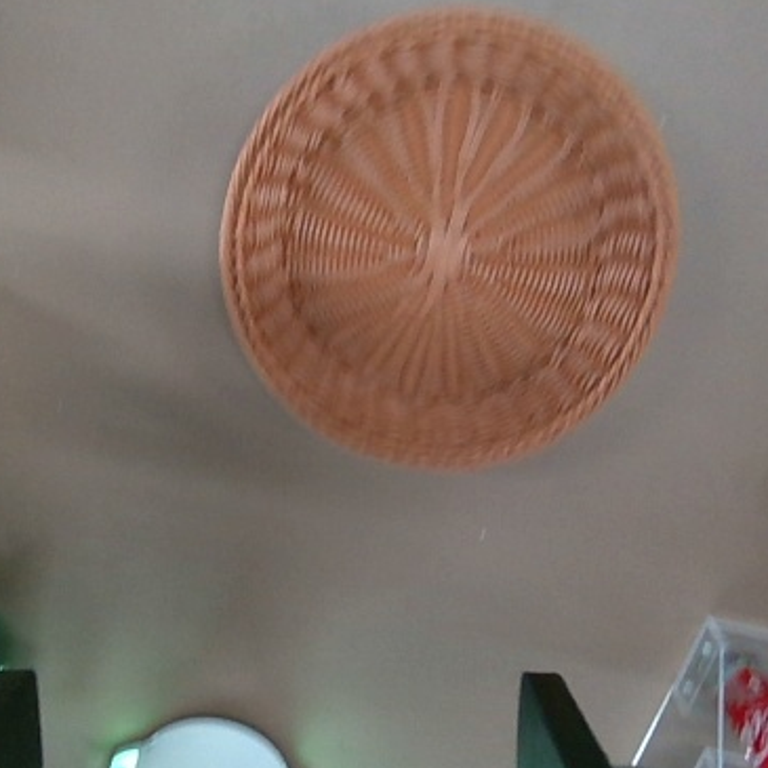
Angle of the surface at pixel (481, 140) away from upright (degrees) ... 88
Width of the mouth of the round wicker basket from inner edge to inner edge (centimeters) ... 28
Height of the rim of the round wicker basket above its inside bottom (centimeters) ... 5
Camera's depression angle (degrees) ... 72
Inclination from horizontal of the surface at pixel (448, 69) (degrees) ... 52
